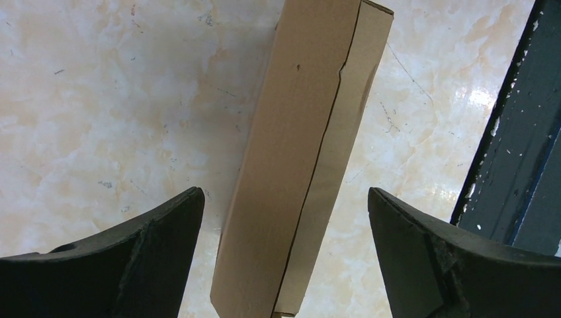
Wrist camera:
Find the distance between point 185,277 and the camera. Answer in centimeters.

12.5 cm

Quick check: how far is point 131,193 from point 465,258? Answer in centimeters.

23.8 cm

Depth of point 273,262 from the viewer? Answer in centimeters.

12.4 cm

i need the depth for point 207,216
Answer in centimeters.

24.6 cm

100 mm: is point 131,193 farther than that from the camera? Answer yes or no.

yes

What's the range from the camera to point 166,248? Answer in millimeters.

104 mm

